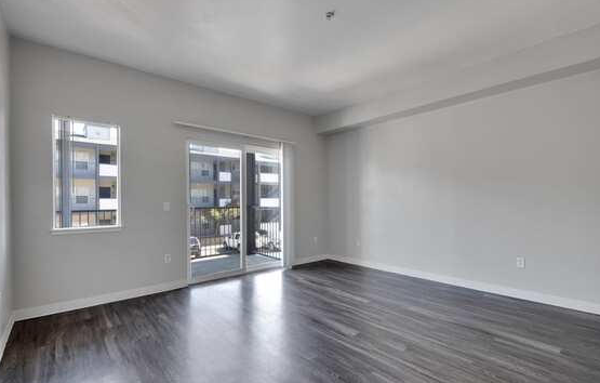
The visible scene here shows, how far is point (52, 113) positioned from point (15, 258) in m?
1.54

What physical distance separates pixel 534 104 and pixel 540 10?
123 centimetres

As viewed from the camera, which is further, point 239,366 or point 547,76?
point 547,76

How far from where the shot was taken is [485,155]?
152 inches

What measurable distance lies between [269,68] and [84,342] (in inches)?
135

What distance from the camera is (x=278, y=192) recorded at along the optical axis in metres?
5.53

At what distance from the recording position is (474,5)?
99.5 inches

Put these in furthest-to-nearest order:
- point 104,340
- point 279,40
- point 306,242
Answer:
point 306,242
point 279,40
point 104,340

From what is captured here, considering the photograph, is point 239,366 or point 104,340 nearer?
point 239,366

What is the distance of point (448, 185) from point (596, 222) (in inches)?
63.4

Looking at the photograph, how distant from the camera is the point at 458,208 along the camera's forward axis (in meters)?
4.10

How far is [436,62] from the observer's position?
355 centimetres

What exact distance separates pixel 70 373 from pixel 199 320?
1080 millimetres

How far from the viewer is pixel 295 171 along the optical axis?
562 cm

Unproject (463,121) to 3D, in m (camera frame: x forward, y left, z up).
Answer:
(4.10, -2.28, 0.97)

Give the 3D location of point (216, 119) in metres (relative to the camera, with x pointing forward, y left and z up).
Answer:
(4.56, 1.26, 1.08)

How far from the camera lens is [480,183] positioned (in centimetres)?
391

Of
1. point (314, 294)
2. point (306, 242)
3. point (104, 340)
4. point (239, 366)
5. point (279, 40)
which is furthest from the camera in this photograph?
point (306, 242)

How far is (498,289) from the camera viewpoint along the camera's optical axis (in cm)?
367

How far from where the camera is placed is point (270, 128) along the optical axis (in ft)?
17.1

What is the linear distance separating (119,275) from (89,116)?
190 cm

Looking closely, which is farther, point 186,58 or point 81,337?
point 186,58

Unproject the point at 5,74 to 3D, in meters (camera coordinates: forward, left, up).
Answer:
(2.85, 2.72, 1.08)
